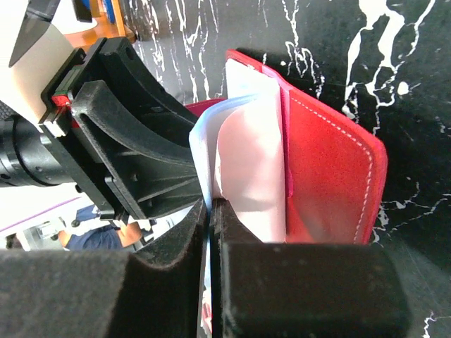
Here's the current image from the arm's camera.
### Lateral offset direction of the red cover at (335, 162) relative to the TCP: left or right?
right

